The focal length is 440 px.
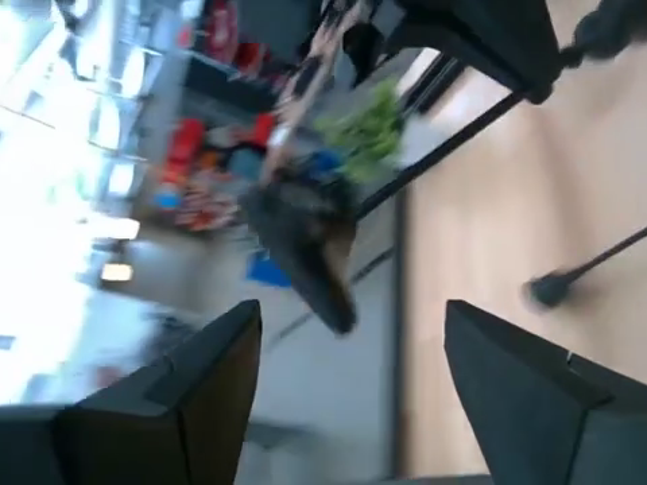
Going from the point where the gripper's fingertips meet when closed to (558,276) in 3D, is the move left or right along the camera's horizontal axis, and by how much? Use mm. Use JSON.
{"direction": "right", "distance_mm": 191}

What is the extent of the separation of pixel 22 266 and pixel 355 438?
3247 mm

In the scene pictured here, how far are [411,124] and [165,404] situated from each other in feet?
2.084

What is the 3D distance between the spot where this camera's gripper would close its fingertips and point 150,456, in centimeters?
6.6

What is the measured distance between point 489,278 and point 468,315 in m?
0.414

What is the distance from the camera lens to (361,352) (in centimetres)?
246.2

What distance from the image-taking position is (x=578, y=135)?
43.2cm

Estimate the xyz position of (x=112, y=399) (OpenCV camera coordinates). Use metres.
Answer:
(-0.029, 0.022, 0.060)

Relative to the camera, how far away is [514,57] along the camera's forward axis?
194 mm

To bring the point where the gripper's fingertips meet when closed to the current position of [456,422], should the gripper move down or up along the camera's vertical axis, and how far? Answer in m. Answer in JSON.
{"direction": "down", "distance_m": 0.166}

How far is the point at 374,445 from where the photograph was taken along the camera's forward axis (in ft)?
6.691

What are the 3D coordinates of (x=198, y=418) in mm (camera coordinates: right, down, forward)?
(-19, 26, 65)

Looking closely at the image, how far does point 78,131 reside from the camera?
12.421ft

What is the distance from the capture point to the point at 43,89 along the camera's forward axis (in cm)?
357.7

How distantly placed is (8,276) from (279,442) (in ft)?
8.962

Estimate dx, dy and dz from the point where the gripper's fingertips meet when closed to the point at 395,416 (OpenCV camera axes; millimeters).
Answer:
(82, 198, 433)

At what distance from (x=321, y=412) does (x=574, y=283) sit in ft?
8.183

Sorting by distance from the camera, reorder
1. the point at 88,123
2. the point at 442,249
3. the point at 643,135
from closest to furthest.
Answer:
the point at 643,135 → the point at 442,249 → the point at 88,123

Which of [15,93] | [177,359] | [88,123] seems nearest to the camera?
[177,359]

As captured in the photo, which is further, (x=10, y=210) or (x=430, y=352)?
(x=10, y=210)

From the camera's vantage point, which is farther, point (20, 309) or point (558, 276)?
point (20, 309)

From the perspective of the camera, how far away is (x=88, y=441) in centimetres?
3.9

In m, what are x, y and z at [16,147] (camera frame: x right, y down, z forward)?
(-2.518, -0.779, 3.513)

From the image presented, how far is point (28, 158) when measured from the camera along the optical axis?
3594mm

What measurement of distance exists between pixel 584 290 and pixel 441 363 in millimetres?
186

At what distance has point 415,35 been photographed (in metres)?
0.209

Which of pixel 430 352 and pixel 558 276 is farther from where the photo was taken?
pixel 430 352
